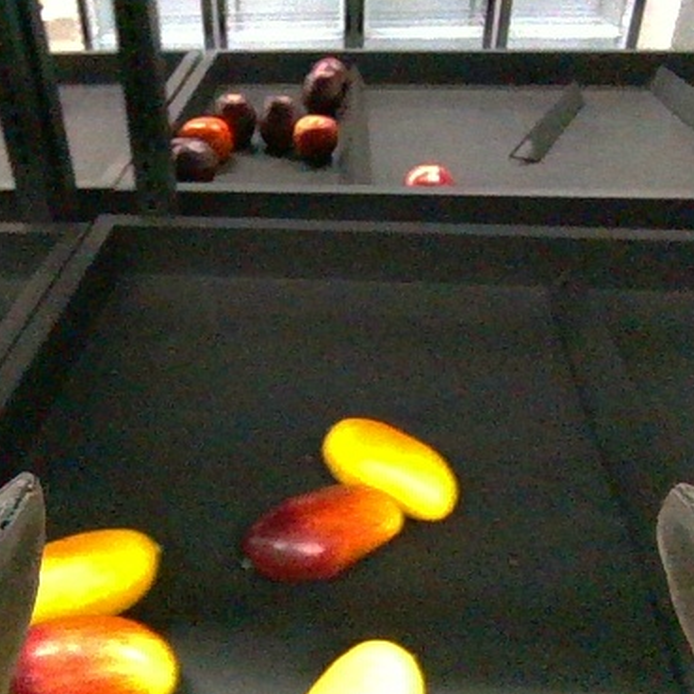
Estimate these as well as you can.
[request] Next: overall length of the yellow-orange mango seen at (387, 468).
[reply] 12.0 centimetres
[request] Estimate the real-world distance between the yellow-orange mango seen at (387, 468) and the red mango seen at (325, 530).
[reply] 8.8 centimetres
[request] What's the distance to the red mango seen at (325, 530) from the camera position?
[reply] 54.1 centimetres
